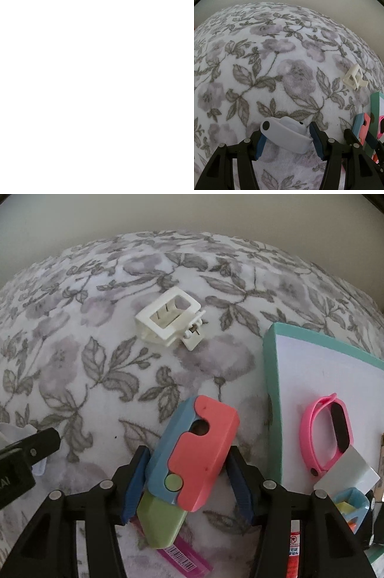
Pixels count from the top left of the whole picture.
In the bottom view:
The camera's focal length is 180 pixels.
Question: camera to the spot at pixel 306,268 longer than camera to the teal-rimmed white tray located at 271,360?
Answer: Yes.

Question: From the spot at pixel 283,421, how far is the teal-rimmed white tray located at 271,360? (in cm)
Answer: Best guess: 4.9 cm.

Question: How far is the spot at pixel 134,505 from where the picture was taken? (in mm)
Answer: The depth is 72 mm.

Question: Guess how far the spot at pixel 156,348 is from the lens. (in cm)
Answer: It's about 15.6 cm away.

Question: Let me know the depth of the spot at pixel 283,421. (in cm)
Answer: About 12.7 cm.

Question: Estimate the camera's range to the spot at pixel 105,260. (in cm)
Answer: Roughly 24.4 cm.

